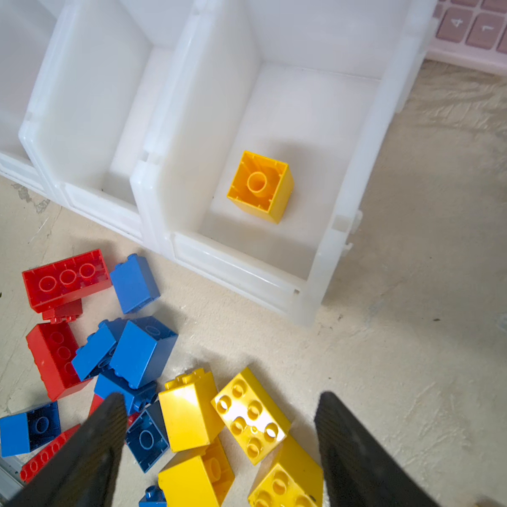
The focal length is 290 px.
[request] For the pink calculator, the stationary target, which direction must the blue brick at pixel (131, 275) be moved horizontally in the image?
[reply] right
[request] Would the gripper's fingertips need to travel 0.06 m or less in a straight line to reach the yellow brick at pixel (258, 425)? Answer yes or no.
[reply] No.
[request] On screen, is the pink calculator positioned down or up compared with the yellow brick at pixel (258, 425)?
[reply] up
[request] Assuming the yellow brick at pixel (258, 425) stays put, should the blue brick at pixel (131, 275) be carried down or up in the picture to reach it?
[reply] down
